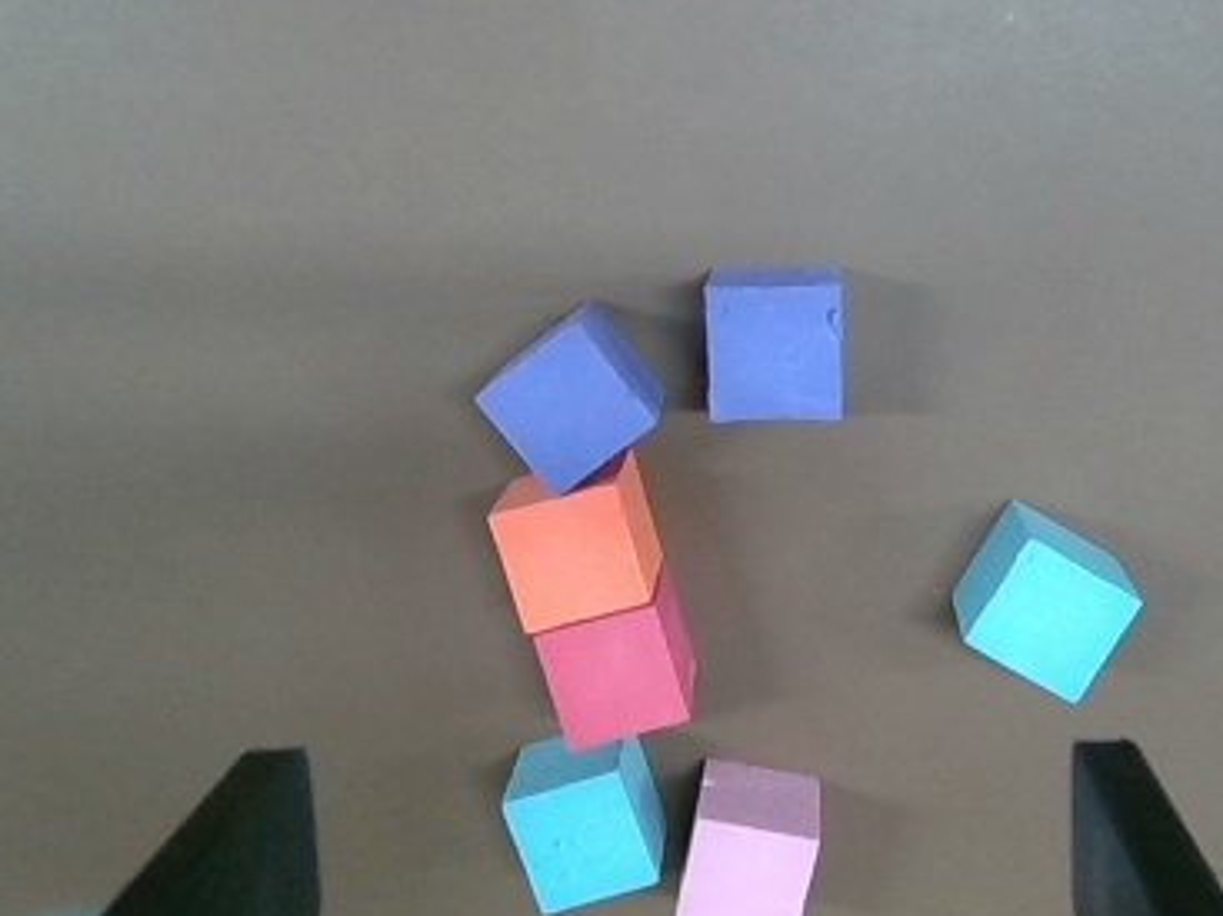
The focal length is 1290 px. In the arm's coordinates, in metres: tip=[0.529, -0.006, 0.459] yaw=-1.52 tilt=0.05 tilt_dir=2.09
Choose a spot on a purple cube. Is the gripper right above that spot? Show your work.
Purple cube: pixel (778, 321)
Going straight down, the gripper lands at: (789, 301)
Gap right in the image: about -0.005 m
Gap up in the image: about -0.009 m
Image right, in the arm's axes = (cos(yaw), sin(yaw)) = (cos(-1.52), sin(-1.52)) = (0.051, -0.999)
Image up, in the arm's axes = (-sin(yaw), cos(yaw)) = (0.999, 0.051)
Move = gap right * image right + gap up * image up = -0.005 * (0.051, -0.999) + (-0.009) * (0.999, 0.051) = (-0.009, 0.005) m
New position = tip + move = (0.529, -0.006) + (-0.009, 0.005) = (0.520, -0.001) m
Length of the move = sqrt((-0.009)^2 + 0.005^2) = 0.010 m
Lined up (within 0.02 m)? 0.010 < 0.02, so yes
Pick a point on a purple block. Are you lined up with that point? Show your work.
Purple block: pixel (578, 394)
Going straight down, the gripper lands at: (789, 301)
Gap right in the image: about -0.093 m
Gap up in the image: about -0.040 m
Image right, in the arm's axes = (cos(yaw), sin(yaw)) = (cos(-1.52), sin(-1.52)) = (0.051, -0.999)
Image up, in the arm's axes = (-sin(yaw), cos(yaw)) = (0.999, 0.051)
Move = gap right * image right + gap up * image up = -0.093 * (0.051, -0.999) + (-0.040) * (0.999, 0.051) = (-0.045, 0.091) m
New position = tip + move = (0.529, -0.006) + (-0.045, 0.091) = (0.484, 0.085) m
Length of the move = sqrt((-0.045)^2 + 0.091^2) = 0.102 m
Lined up (within 0.02 m)? 0.102 >= 0.02, so no
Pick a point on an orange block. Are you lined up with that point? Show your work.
Orange block: pixel (578, 551)
Going straight down, the gripper lands at: (789, 301)
Gap right in the image: about -0.097 m
Gap up in the image: about -0.114 m
Image right, in the arm's axes = (cos(yaw), sin(yaw)) = (cos(-1.52), sin(-1.52)) = (0.051, -0.999)
Image up, in the arm's axes = (-sin(yaw), cos(yaw)) = (0.999, 0.051)
Move = gap right * image right + gap up * image up = -0.097 * (0.051, -0.999) + (-0.114) * (0.999, 0.051) = (-0.119, 0.091) m
New position = tip + move = (0.529, -0.006) + (-0.119, 0.091) = (0.410, 0.085) m
Length of the move = sqrt((-0.119)^2 + 0.091^2) = 0.150 m
Lined up (within 0.02 m)? 0.150 >= 0.02, so no
